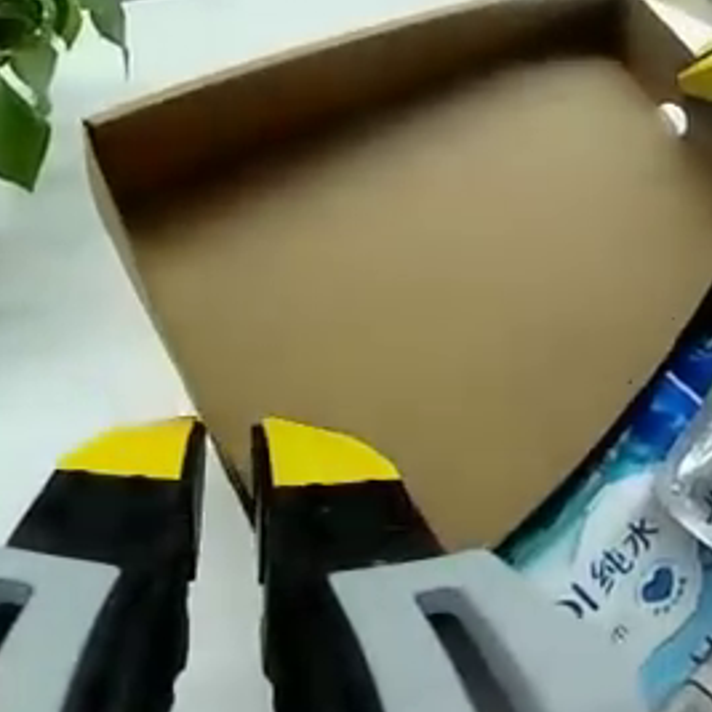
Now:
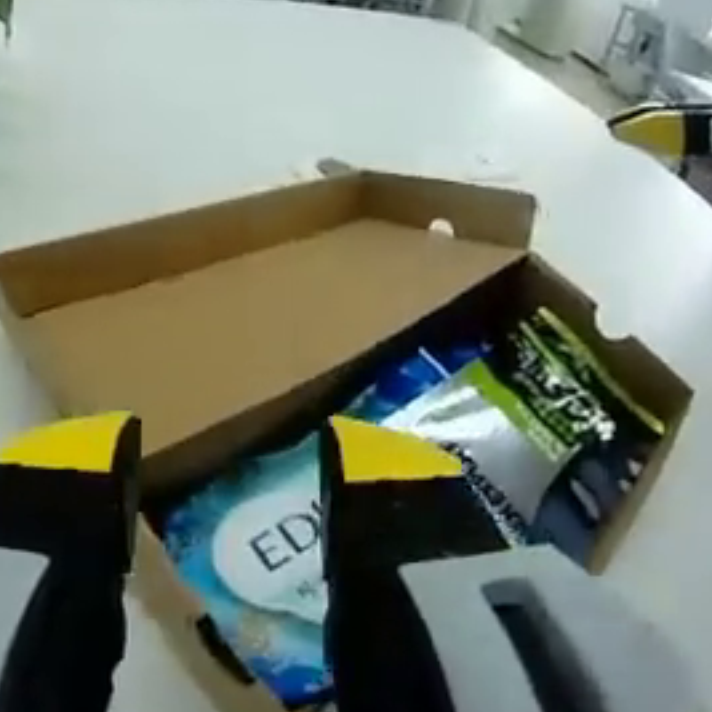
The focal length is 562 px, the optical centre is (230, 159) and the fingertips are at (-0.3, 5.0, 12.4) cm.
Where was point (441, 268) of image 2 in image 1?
[671, 263]
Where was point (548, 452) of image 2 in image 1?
out of view
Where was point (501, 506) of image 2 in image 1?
out of view
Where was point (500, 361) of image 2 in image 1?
out of view
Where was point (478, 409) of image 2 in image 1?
out of view
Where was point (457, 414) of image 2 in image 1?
out of view
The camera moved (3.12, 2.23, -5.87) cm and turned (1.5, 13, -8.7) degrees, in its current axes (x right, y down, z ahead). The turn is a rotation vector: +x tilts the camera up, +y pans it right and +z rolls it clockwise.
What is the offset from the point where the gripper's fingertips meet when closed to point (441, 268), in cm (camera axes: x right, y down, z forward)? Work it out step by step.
Same point in image 1: (671, 263)
Lens distortion: too large to triangulate
Depth by eye: about 32.1 cm
Right of the camera: about 12.8 cm
Down from the camera: about 6.6 cm
From the fingertips = (right, down, depth) - fingertips = (12.8, 6.6, 32.1) - (-0.3, 5.0, 12.4) = (13.1, 1.6, 19.7) cm
Between the fingers? no
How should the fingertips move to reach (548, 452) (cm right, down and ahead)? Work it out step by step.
Same point in image 1: out of view, so can't triangulate
Depth by eye: about 21.0 cm
Right of the camera: about 15.1 cm
Down from the camera: about 13.9 cm
From the fingertips = (right, down, depth) - fingertips = (15.1, 13.9, 21.0) - (-0.3, 5.0, 12.4) = (15.4, 8.9, 8.6) cm
Between the fingers? no
